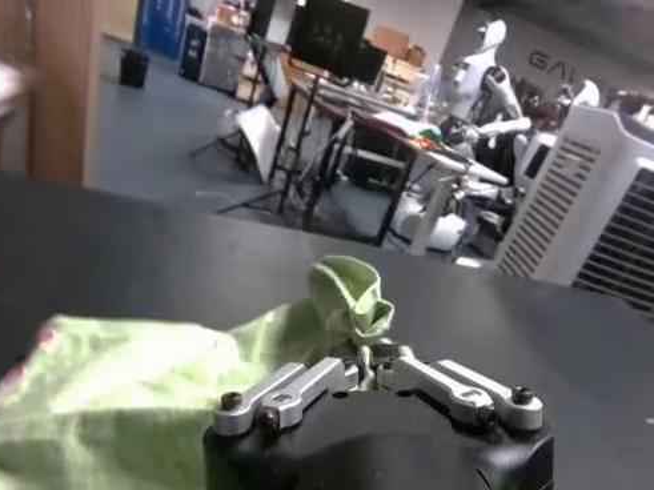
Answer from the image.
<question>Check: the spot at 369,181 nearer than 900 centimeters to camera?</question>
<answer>yes</answer>
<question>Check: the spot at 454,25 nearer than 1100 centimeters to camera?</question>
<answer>yes</answer>
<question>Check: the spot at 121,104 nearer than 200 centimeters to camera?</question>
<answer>no</answer>
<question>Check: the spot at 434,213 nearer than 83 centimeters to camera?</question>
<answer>no</answer>
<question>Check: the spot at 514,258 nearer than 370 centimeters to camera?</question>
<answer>yes</answer>
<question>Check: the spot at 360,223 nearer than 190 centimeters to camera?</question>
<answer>no</answer>
